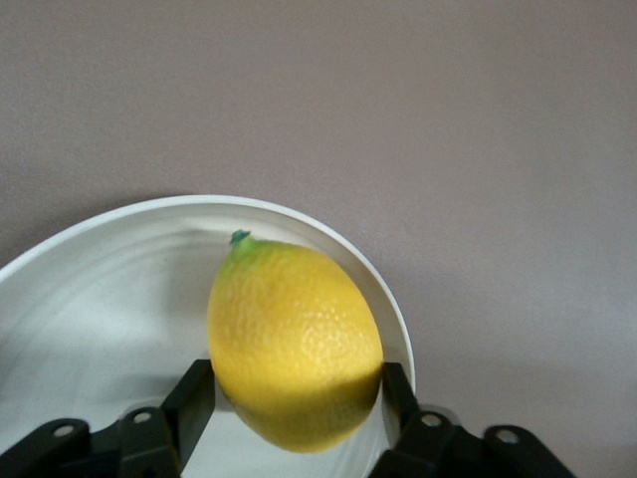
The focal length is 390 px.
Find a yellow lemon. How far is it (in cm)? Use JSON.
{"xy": [295, 340], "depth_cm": 12.2}
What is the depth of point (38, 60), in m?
0.136
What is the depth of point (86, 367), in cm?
14.3
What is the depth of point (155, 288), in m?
0.152
